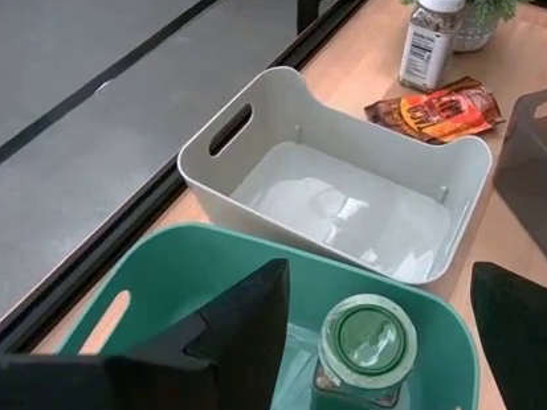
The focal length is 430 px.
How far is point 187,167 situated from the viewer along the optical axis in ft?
1.037

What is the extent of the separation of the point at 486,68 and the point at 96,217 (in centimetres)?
127.1

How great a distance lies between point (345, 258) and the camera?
0.821ft

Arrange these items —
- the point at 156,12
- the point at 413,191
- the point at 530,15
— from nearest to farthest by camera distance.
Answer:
the point at 413,191, the point at 530,15, the point at 156,12

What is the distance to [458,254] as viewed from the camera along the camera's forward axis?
13.13 inches

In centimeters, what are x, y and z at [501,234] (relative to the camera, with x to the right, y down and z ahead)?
(19.3, 2.5, 34.1)

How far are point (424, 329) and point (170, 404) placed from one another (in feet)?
0.738

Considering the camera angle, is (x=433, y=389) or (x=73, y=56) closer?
(x=433, y=389)

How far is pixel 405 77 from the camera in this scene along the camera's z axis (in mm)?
457

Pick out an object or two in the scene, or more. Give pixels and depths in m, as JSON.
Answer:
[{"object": "green-lidded jar", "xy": [360, 361], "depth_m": 0.185}, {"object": "teal plastic bin", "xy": [175, 277], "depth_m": 0.294}]

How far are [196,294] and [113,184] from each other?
4.283ft

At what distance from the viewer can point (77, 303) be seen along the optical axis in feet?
1.093

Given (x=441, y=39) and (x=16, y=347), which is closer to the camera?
(x=16, y=347)

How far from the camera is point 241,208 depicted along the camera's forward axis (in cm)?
27.8

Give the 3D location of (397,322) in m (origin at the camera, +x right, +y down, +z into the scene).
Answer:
(0.058, 0.055, 0.194)

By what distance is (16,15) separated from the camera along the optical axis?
2.229 m

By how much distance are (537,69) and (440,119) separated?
168mm

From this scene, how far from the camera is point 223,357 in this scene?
0.208 feet
